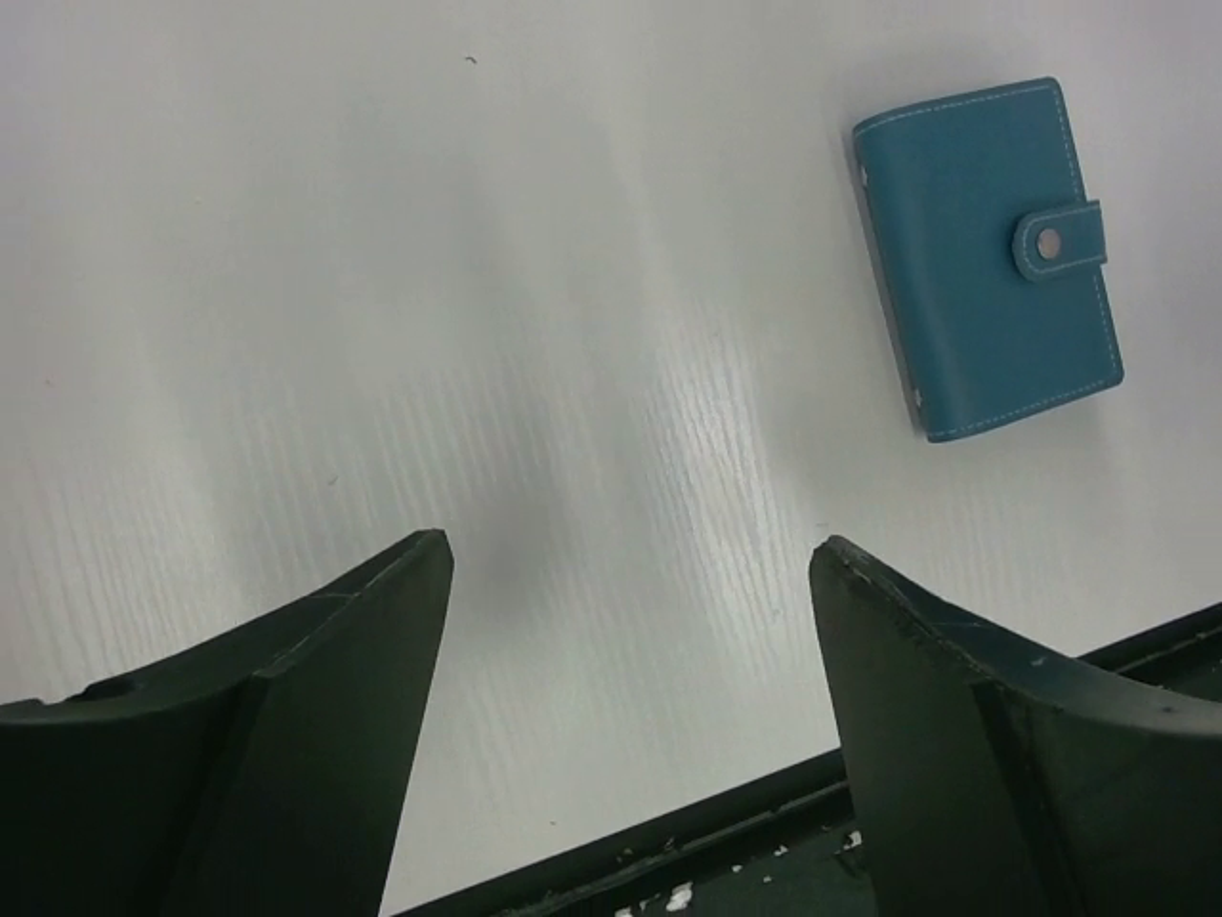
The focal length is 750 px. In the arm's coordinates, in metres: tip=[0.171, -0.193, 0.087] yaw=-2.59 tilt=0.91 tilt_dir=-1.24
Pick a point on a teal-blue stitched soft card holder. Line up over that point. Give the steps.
Teal-blue stitched soft card holder: at (986, 220)
Going straight down, the gripper lands at: (559, 527)
Offset right in the picture ≈ 0.133 m
Offset up in the picture ≈ 0.094 m
Picture right, in the arm's axes = (cos(yaw), sin(yaw)) = (cos(-2.59), sin(-2.59)) = (-0.852, -0.524)
Picture up, in the arm's axes = (-sin(yaw), cos(yaw)) = (0.524, -0.852)
Move = offset right · picture right + offset up · picture up = 0.133 · (-0.852, -0.524) + 0.094 · (0.524, -0.852) = (-0.064, -0.150) m
Target = tip + move = (0.171, -0.193) + (-0.064, -0.150) = (0.107, -0.343) m
Distance to move = √((-0.064)² + (-0.150)²) = 0.163 m
Lined up before the move (within 0.02 m)? 0.163 ≥ 0.02, so no
